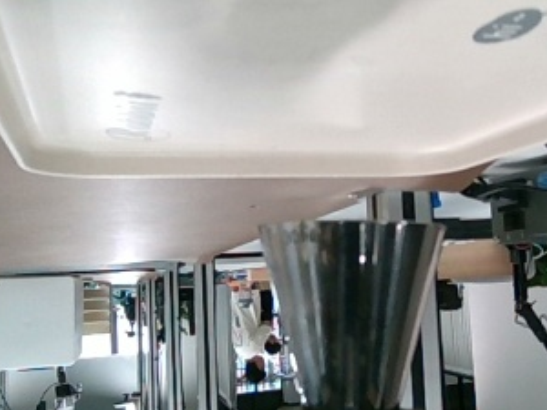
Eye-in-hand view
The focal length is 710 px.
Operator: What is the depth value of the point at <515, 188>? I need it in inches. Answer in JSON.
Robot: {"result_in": 20.2}
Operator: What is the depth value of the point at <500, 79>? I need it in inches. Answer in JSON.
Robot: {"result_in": 9.8}
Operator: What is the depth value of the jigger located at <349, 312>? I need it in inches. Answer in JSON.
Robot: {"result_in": 5.2}
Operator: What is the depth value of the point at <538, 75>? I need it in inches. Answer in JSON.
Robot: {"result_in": 9.6}
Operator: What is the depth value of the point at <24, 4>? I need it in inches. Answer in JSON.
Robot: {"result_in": 7.0}
